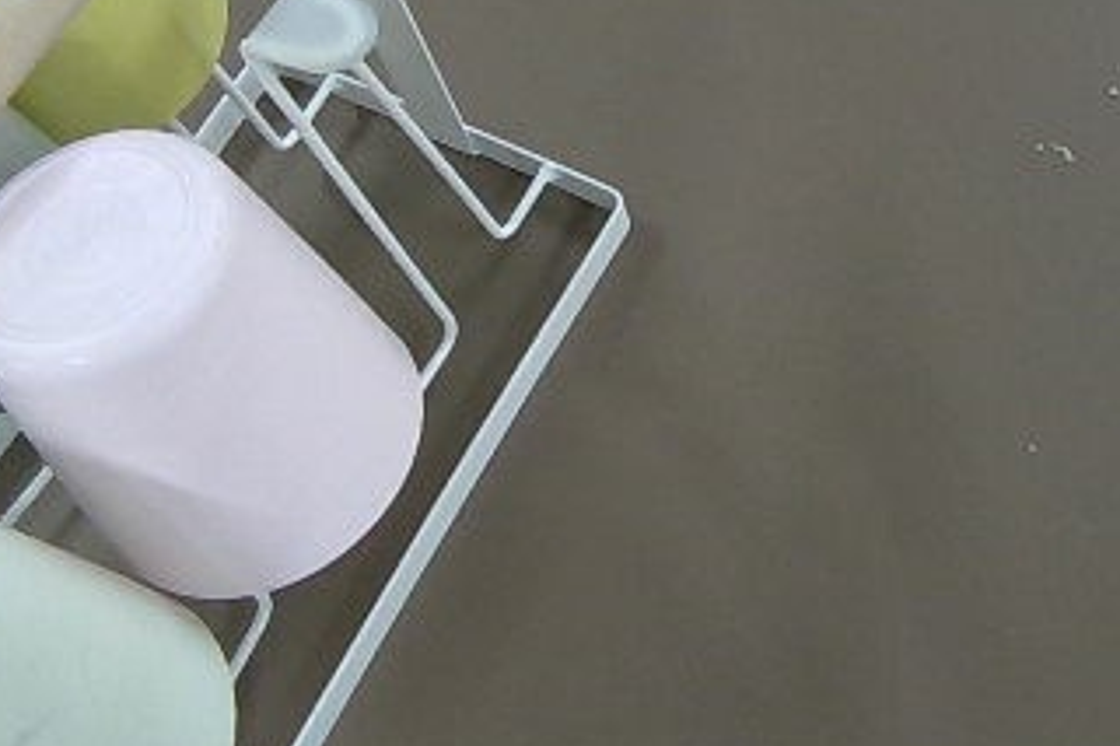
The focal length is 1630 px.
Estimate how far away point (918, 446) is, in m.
0.43
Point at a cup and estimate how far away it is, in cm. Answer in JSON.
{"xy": [194, 369], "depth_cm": 29.9}
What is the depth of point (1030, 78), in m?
0.49
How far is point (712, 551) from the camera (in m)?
0.42
